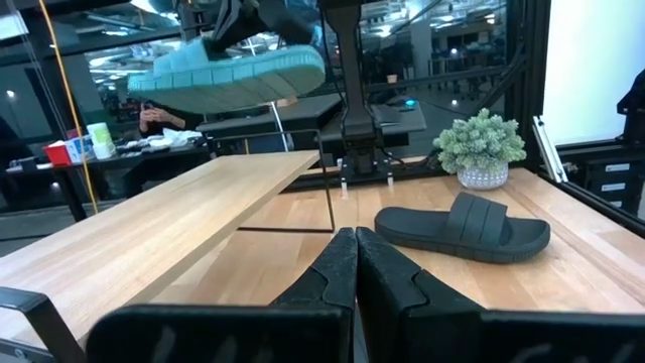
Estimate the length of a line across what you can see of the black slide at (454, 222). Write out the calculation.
Physical size: about 22.9 cm
Opposite edges: (383, 209), (548, 241)
Size in the image = sqrt((548 - 383)^2 + (241 - 209)^2) = 168 px
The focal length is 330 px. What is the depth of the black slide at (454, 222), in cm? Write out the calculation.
Depth = focal length * physical size / size in the image = 330 * 22.9 / 168 = 45.0 cm
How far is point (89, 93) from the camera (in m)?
3.396
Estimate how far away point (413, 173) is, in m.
0.756
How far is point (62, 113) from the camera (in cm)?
343.3
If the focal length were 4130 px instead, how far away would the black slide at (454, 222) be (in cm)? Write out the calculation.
Depth = focal length * physical size / size in the image = 4130 * 22.9 / 168 = 563.0 cm
